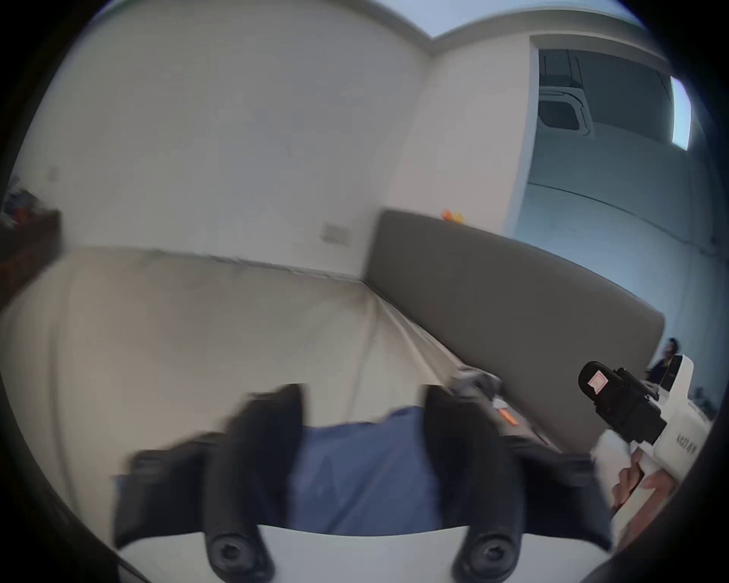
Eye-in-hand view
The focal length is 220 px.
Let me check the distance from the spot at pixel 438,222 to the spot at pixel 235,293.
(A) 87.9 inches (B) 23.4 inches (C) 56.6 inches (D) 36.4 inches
(D)
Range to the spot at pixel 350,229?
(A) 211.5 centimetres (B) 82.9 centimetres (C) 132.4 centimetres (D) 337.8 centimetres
(C)
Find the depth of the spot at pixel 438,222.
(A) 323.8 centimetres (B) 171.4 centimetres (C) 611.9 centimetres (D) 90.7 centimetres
(D)
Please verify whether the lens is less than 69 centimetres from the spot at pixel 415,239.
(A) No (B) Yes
(A)
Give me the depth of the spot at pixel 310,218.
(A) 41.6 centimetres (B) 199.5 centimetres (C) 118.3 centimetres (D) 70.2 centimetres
(C)
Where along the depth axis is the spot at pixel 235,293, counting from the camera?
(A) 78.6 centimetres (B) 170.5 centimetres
(A)
